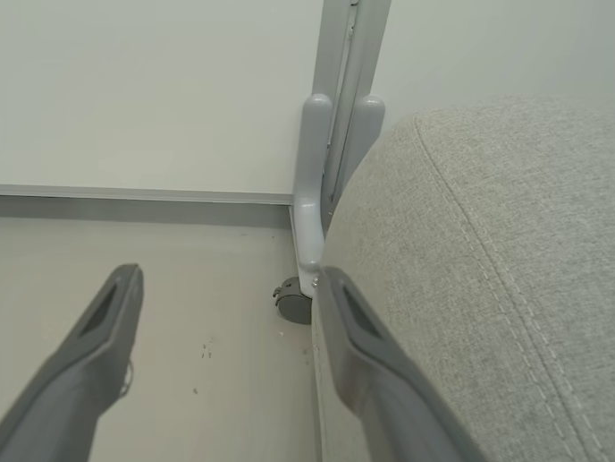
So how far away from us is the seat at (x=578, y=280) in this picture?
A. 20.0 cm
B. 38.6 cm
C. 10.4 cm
A

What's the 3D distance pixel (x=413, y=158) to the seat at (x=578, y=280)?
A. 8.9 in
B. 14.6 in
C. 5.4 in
C

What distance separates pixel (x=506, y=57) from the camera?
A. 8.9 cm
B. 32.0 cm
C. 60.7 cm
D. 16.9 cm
C

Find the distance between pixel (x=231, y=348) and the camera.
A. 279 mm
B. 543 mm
B

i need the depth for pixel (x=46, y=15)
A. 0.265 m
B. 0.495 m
B

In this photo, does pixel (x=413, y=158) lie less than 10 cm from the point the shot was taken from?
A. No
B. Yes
A

